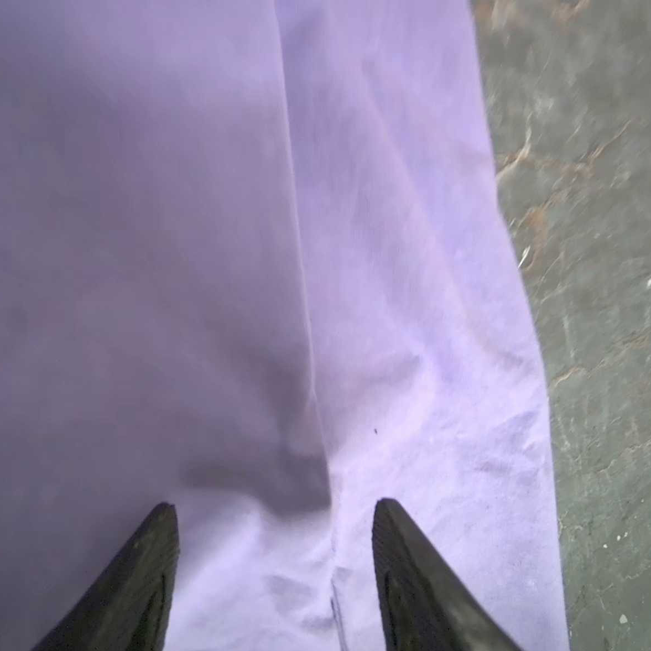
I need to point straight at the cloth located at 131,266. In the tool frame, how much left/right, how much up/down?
Left: 1.4 inches, up: 2.2 inches.
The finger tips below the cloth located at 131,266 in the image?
Yes.
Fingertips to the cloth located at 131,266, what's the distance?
2.9 inches.
